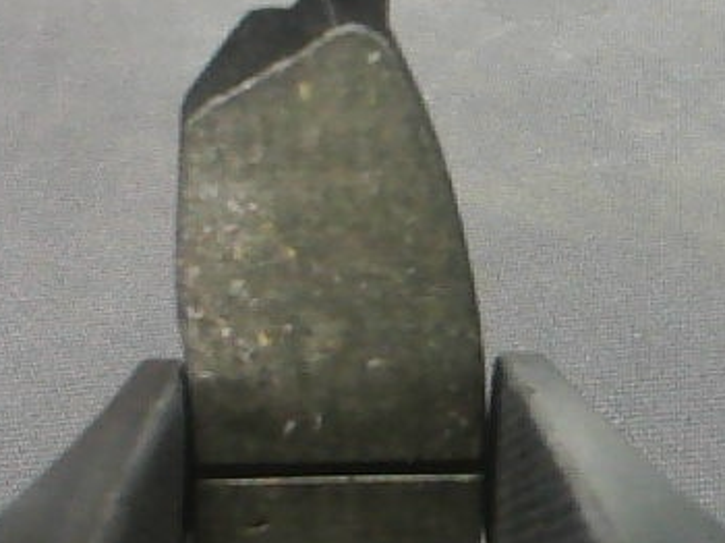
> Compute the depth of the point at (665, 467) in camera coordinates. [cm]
34.2 cm
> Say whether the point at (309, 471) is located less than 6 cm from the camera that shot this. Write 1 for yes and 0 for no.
0
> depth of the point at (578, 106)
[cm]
46.7 cm
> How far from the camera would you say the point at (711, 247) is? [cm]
40.8 cm
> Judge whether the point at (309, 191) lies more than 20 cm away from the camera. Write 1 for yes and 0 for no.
0
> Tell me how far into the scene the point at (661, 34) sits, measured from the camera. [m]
0.505 m
